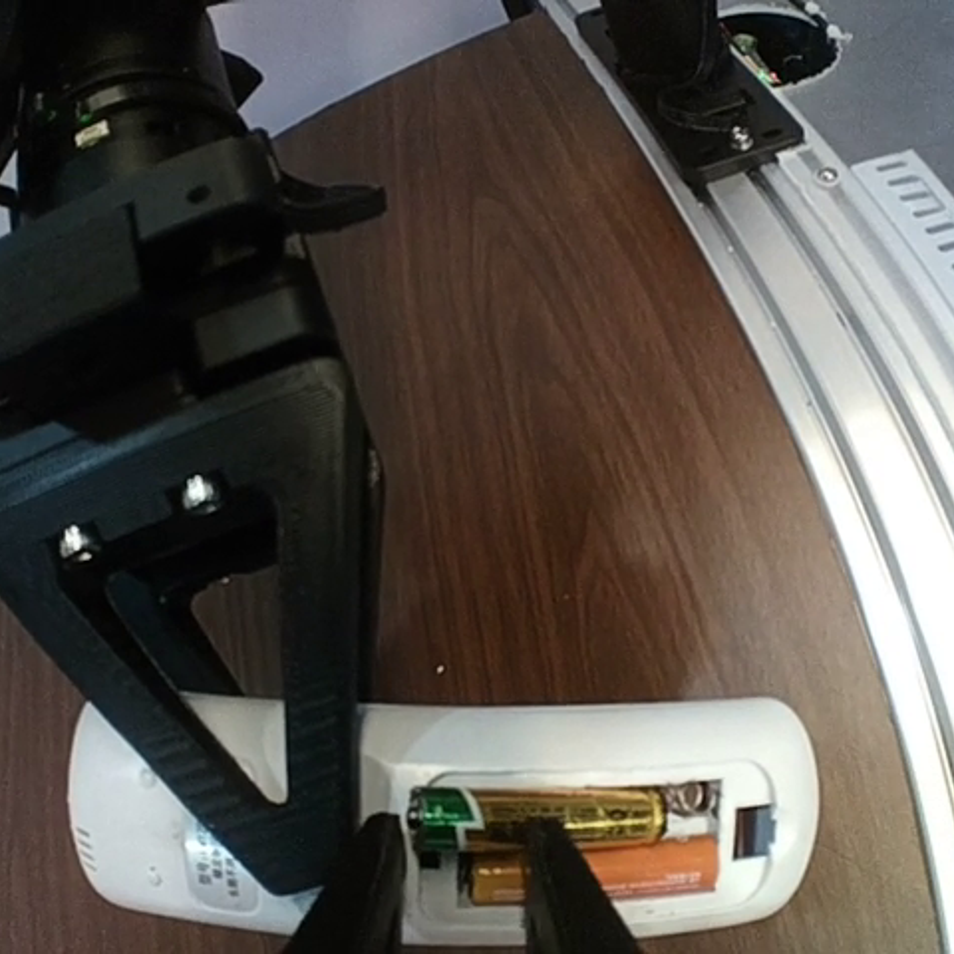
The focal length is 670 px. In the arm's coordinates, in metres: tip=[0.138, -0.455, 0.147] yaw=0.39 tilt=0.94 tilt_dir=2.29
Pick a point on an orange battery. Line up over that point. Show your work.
Orange battery: pixel (670, 865)
Where the gripper would land: (465, 843)
Error right in the picture ≈ 0.029 m
Error up in the picture ≈ -0.005 m
Picture right, in the arm's axes = (cos(yaw), sin(yaw)) = (cos(0.39), sin(0.39)) = (0.925, 0.380)
Picture up, in the arm's axes = (-sin(yaw), cos(yaw)) = (-0.380, 0.925)
Move = error right · picture right + error up · picture up = 0.029 · (0.925, 0.380) + (-0.005) · (-0.380, 0.925) = (0.029, 0.006) m
Goal = tip + move = (0.138, -0.455) + (0.029, 0.006) = (0.167, -0.449) m
Distance to move = √(0.029² + 0.006²) = 0.030 m
Lined up before the move (within 0.02 m)? 0.030 ≥ 0.02, so no
